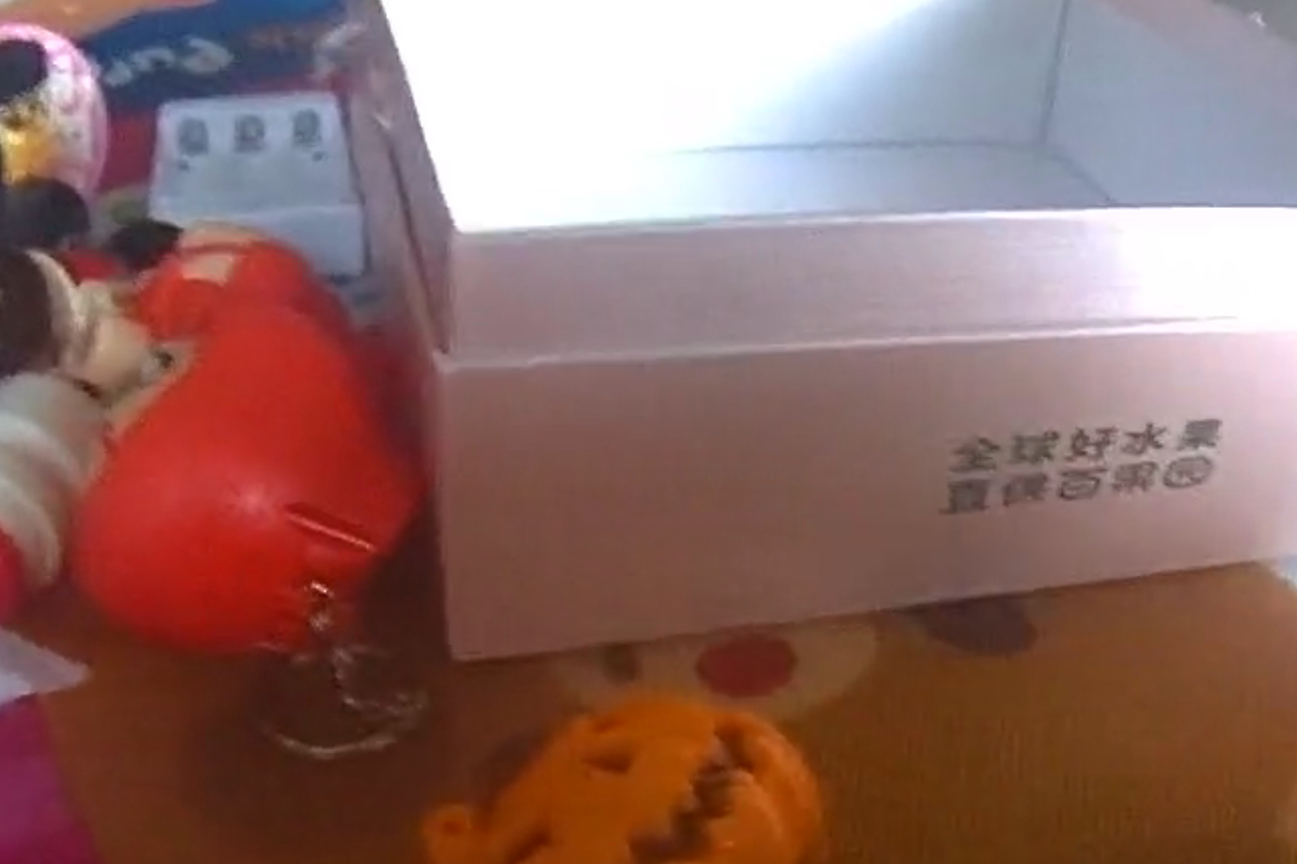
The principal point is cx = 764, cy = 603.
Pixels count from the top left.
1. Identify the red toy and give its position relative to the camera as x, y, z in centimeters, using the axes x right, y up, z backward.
[-6.7, 1.3, -18.6]
